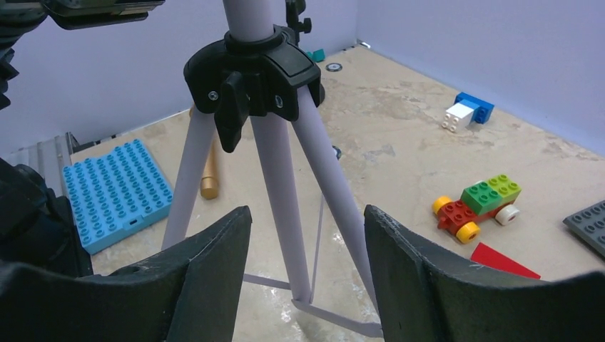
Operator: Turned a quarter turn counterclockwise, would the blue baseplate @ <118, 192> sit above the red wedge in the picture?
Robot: no
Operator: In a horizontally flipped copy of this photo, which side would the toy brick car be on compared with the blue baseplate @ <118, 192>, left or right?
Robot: left
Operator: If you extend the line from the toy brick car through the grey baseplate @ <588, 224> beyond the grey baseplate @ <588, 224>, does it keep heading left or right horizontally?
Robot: right
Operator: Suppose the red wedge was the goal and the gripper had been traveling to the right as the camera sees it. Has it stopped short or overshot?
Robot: stopped short
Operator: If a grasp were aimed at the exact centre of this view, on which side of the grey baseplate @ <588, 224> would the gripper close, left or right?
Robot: left
